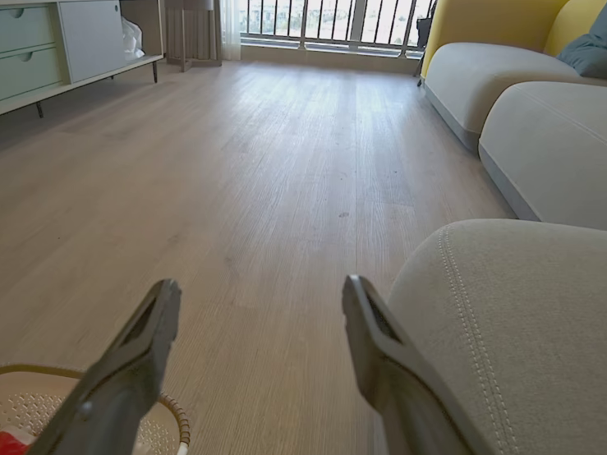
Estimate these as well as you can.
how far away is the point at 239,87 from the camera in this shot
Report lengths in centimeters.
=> The camera is 248.4 centimeters from the point at 239,87.
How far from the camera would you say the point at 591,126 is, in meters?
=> Approximately 0.982 meters.
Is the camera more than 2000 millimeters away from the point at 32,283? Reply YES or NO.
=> NO
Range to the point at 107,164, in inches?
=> Roughly 53.6 inches from the viewpoint.
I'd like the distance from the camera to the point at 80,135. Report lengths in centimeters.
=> Maybe 158.9 centimeters.
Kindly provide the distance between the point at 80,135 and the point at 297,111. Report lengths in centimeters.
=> Just about 105.3 centimeters.
